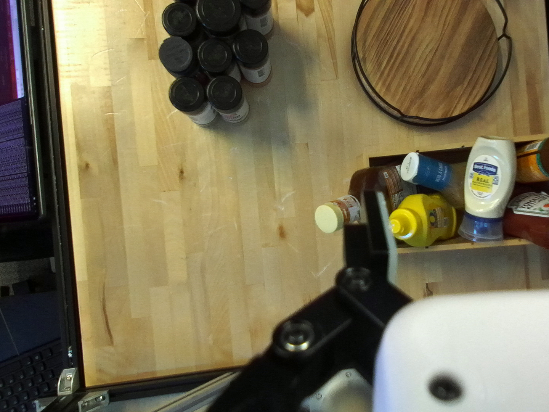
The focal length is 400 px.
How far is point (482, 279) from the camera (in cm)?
65.0
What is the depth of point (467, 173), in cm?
53.7
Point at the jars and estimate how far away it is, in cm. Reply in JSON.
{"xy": [258, 71], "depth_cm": 54.4}
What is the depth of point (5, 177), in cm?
58.8
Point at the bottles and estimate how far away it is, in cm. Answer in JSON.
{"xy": [488, 179], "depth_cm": 51.4}
